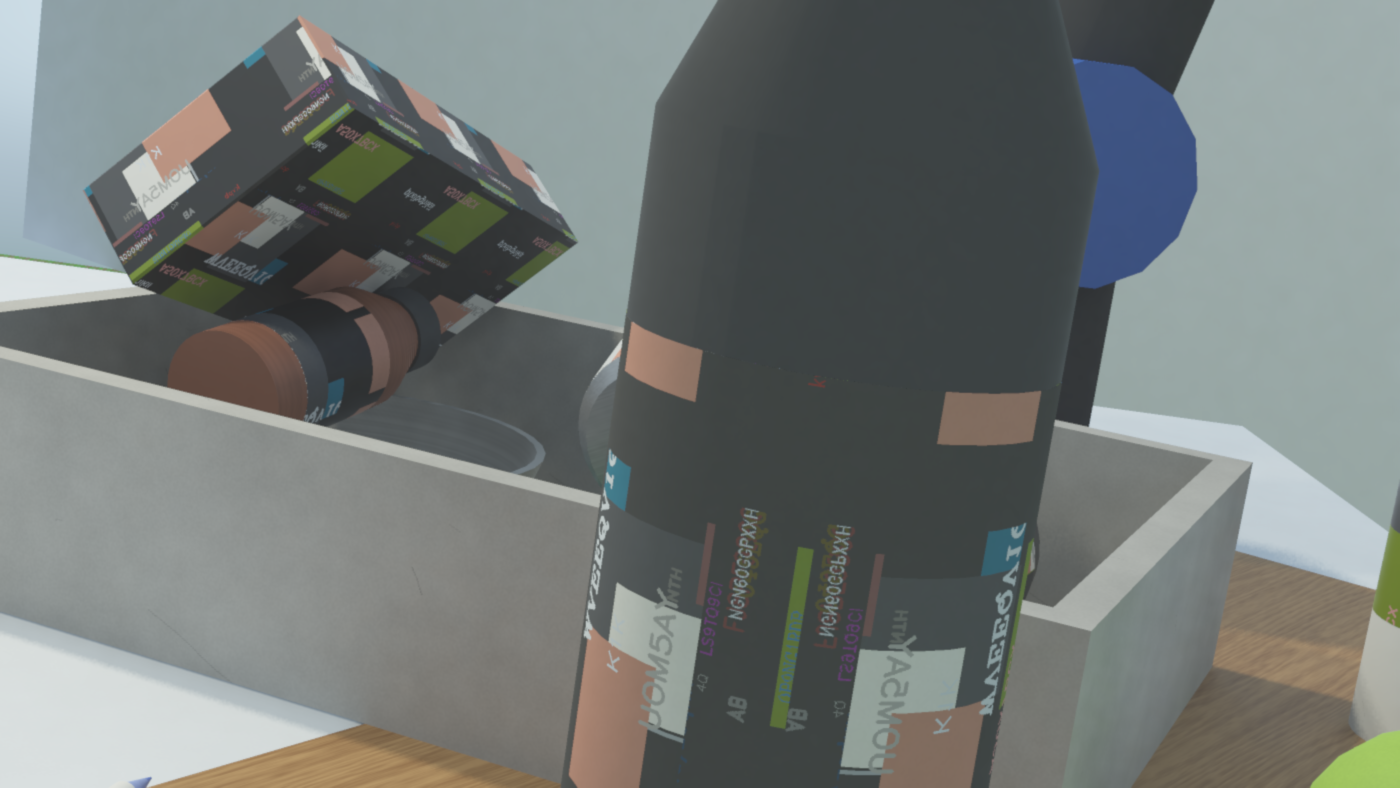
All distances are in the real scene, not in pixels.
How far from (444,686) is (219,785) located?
68mm

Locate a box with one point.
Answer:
(324, 193)

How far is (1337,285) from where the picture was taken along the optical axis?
298.4cm

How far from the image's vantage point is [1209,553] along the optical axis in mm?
650

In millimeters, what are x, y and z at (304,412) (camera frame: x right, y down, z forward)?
(-124, 6, 643)

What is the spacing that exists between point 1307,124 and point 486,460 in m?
2.49

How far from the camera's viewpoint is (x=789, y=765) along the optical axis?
330mm

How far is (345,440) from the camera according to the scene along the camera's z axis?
1.811 ft

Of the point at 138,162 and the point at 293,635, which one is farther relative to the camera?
the point at 138,162

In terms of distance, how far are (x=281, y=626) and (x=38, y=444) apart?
0.307ft

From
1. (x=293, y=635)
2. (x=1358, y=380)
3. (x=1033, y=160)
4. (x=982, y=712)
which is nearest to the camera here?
(x=1033, y=160)

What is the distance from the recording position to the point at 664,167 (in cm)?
33.5

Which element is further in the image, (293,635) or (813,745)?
(293,635)

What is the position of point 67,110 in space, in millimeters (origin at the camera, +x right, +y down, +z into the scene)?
(-1593, -714, 5157)

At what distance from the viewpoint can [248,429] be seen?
56.0 cm

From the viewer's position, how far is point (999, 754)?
486mm

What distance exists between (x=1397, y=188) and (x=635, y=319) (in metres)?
2.78

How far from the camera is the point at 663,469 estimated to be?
333 millimetres
